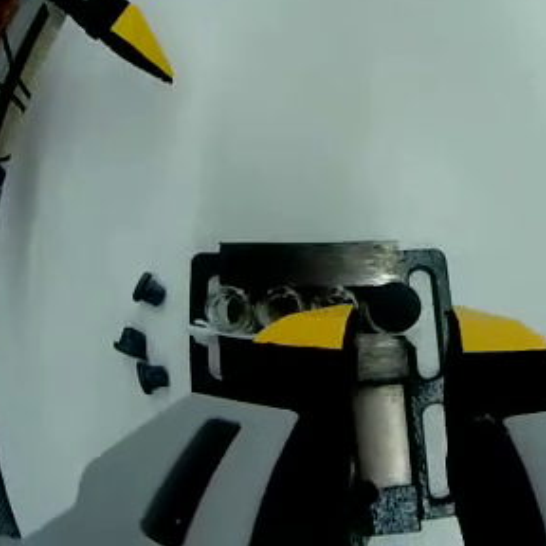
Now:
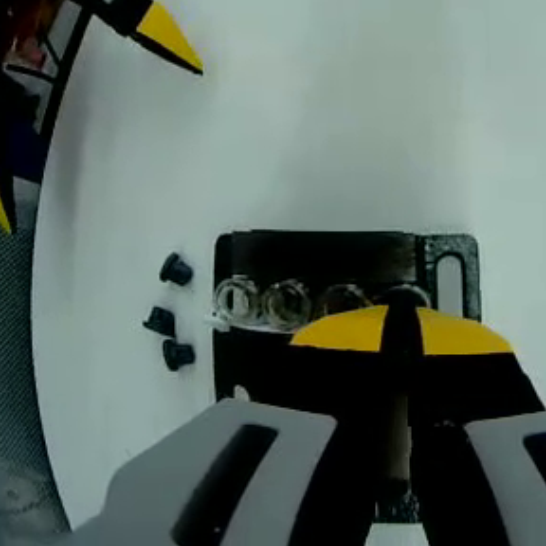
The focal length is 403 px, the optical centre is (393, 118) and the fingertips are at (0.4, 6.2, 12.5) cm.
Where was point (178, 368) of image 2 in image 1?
[153, 390]
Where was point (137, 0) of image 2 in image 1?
[114, 0]
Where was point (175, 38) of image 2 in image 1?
[148, 43]
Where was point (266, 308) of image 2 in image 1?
[255, 316]
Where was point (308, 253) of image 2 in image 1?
[290, 263]
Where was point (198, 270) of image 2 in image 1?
[170, 289]
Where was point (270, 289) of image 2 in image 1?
[262, 296]
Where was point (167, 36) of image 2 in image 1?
[141, 40]
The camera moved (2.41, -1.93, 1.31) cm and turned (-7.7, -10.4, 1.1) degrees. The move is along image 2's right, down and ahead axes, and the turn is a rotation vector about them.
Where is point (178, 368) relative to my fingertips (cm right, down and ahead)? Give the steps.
Same point in image 1: (153, 390)
Lens distortion: too large to triangulate
Estimated depth ≈ 16.7 cm
Right of the camera ≈ -11.8 cm
Down from the camera ≈ 13.7 cm
Offset = (right, down, depth) - fingertips = (-11.8, 13.7, 16.7) - (0.4, 6.2, 12.5) = (-12.2, 7.5, 4.2) cm
Is that point where the fingertips would close? no
